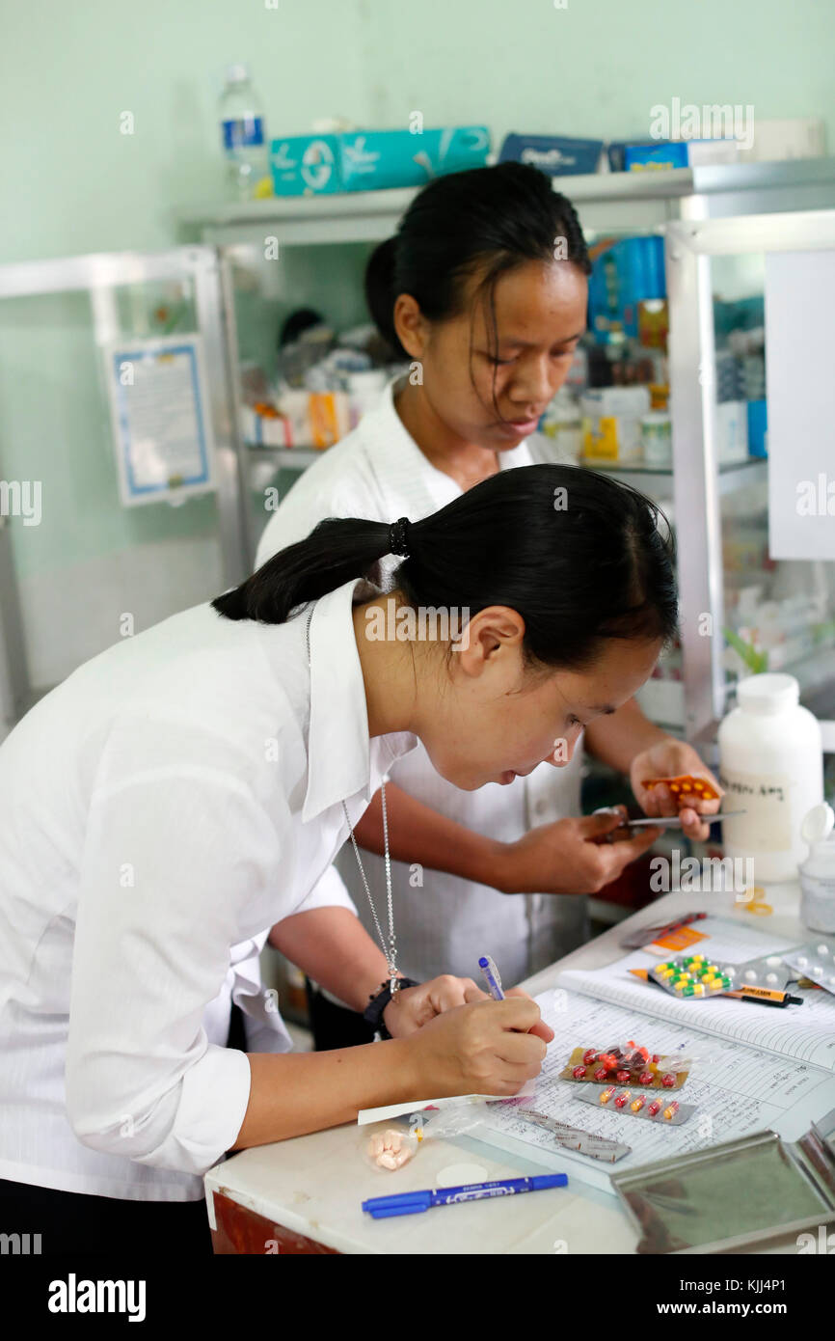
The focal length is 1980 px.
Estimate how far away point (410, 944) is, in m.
1.895
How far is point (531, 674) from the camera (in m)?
1.404
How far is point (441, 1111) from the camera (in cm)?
148.1
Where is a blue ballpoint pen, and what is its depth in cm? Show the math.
Position in the image: (456, 1195)
Endpoints: (364, 1209), (566, 1176)
Apparent size = sqrt((566 - 364)^2 + (1209 - 1176)^2) = 205 px
Real size: about 14.2 cm
Distance = focal length * real size / apparent size = 1980 * 14.2 / 205 = 137.2 cm
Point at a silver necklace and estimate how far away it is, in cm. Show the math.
Position in the image: (363, 869)
Endpoints: (313, 604), (391, 987)
Apparent size = sqrt((391 - 313)^2 + (987 - 604)^2) = 391 px
Real size: about 34.1 cm
Distance = focal length * real size / apparent size = 1980 * 34.1 / 391 = 172.7 cm
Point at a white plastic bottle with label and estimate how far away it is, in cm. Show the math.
Position in the image: (769, 774)
Endpoints: (769, 674), (769, 881)
Apparent size = 881 - 674 = 207 px
Real size: about 19.1 cm
Distance = focal length * real size / apparent size = 1980 * 19.1 / 207 = 182.7 cm
